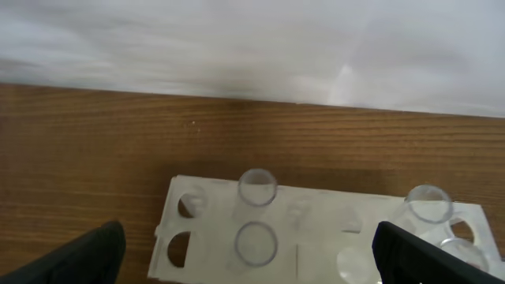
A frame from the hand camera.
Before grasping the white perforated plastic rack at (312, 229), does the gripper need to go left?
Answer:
No.
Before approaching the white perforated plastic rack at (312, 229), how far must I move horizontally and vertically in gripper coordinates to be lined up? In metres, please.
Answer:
Move 0.033 m to the right and 0.029 m down.
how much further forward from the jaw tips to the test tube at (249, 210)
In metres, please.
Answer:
Estimated 0.041 m.
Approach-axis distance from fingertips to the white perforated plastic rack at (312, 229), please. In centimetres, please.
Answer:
Approximately 3.5 cm.
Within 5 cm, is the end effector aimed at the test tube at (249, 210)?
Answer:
Yes.
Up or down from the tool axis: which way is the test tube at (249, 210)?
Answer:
In gripper coordinates, pointing straight at the test tube at (249, 210) requires the gripper to move down.
